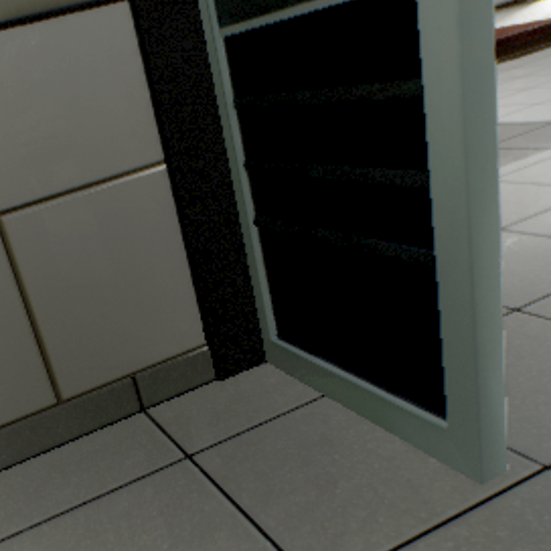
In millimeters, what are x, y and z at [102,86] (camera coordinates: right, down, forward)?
(-406, -430, 1491)

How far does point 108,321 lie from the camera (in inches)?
63.0

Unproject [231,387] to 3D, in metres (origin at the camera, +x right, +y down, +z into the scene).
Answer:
(-0.13, 0.31, 1.74)

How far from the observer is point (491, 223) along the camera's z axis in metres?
1.12

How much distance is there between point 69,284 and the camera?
1528 mm

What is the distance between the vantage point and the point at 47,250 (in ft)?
4.86

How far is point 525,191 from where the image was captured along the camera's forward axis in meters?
2.96

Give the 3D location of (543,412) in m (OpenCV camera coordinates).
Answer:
(0.53, 0.29, 1.45)

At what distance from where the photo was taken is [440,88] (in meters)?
1.06

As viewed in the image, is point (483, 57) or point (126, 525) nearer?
point (483, 57)

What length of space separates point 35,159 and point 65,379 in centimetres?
55

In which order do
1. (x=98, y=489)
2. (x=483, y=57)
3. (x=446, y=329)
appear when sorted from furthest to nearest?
(x=98, y=489) > (x=446, y=329) > (x=483, y=57)

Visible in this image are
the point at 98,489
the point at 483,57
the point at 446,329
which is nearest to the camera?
the point at 483,57

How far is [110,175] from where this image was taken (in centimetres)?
154

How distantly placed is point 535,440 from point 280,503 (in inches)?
19.9

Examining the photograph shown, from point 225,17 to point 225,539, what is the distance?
1110 millimetres

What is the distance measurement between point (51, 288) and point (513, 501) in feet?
3.47

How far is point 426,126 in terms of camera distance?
3.61ft

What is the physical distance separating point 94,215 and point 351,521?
89 centimetres

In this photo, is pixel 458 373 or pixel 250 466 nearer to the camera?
pixel 458 373

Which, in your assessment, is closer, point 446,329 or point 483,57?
point 483,57

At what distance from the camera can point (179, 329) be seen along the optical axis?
1716mm

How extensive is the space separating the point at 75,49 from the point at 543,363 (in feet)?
4.19
